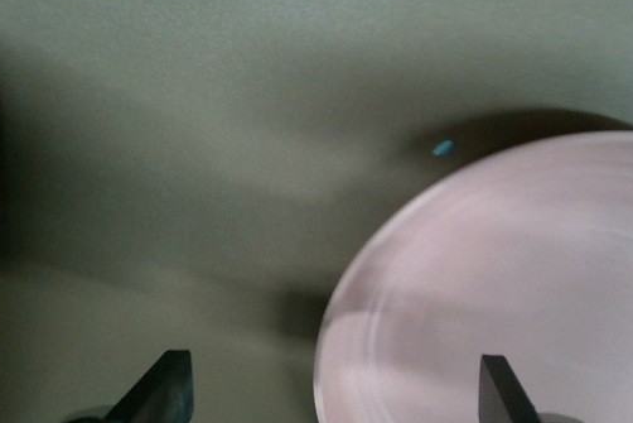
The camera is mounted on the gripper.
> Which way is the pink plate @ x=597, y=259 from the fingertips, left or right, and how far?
It comes to 9.8 cm to the right.
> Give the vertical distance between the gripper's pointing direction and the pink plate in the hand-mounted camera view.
Just 3.6 cm up.
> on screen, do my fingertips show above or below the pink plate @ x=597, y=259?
The fingertips appear below the pink plate @ x=597, y=259 in the picture.
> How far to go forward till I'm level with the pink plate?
Around 2.6 cm to go.
